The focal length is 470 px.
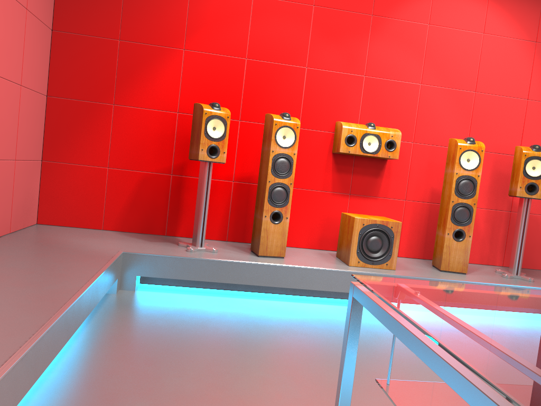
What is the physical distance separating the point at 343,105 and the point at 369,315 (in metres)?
1.77

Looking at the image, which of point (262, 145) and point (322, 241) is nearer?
point (262, 145)

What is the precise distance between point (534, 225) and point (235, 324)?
10.1 ft

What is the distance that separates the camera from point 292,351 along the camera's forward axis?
233cm

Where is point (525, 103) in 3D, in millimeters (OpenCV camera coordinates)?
(2254, -879, 4133)

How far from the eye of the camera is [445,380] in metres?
0.56

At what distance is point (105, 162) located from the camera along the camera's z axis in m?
3.72

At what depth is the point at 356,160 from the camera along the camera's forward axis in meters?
3.98

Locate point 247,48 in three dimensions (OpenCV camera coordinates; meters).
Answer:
(-0.19, -1.25, 3.79)

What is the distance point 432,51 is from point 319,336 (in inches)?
106

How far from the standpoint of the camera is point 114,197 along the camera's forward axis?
375cm

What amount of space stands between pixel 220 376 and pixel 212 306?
3.12ft

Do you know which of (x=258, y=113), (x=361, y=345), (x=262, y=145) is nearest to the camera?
(x=361, y=345)

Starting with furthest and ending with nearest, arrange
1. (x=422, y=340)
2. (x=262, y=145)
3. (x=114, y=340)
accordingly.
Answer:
(x=262, y=145) > (x=114, y=340) > (x=422, y=340)

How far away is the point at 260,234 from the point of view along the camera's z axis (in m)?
3.37

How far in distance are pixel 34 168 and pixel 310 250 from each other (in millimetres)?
2244

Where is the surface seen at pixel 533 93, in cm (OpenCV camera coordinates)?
(232, -96, 414)

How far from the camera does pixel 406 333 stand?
676 millimetres

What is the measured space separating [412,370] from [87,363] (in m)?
1.48

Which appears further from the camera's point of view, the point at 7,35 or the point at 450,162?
the point at 450,162

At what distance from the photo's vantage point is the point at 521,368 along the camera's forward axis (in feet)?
1.73

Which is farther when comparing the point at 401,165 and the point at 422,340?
the point at 401,165

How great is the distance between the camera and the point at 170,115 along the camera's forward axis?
3751 mm
